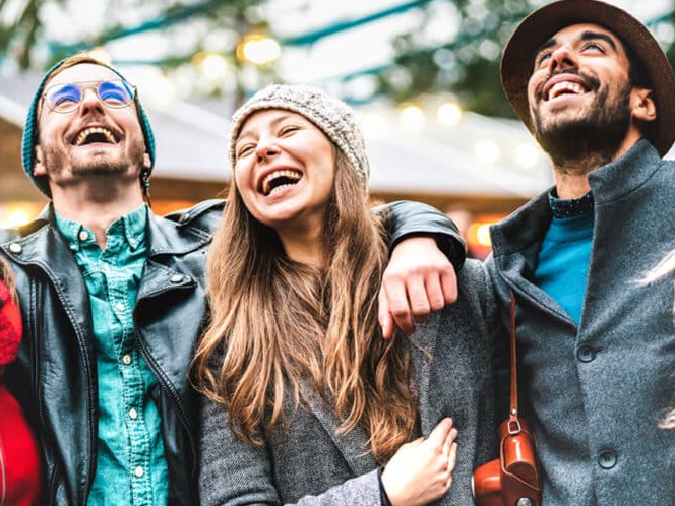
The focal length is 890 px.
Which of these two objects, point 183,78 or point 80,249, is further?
point 183,78

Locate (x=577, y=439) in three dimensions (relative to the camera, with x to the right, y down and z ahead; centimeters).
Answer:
(65, 50, 240)

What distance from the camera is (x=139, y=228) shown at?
2.99 metres

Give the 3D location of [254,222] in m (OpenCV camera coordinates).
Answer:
(-0.27, -0.10, 2.88)

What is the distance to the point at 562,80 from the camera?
2.70m

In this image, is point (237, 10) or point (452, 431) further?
point (237, 10)

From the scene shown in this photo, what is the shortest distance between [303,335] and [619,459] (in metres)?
0.93

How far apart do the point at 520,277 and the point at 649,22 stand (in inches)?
709

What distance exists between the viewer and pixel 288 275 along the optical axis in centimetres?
279

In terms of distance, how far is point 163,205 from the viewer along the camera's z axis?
7833 mm

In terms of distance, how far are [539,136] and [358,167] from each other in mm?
571

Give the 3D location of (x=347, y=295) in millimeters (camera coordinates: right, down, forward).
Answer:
(28, 125, 2641)

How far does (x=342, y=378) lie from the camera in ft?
8.24

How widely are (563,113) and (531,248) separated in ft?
1.37

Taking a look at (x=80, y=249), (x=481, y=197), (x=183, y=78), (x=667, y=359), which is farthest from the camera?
(x=183, y=78)

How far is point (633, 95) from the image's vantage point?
277 centimetres

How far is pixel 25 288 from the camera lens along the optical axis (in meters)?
2.70

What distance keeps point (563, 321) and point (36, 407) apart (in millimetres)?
1531

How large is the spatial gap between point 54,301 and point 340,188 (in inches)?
36.8

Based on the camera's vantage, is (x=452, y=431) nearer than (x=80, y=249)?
Yes

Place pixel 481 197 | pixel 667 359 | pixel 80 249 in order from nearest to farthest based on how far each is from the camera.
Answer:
pixel 667 359 → pixel 80 249 → pixel 481 197

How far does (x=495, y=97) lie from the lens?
19.8 m

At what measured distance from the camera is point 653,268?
247cm
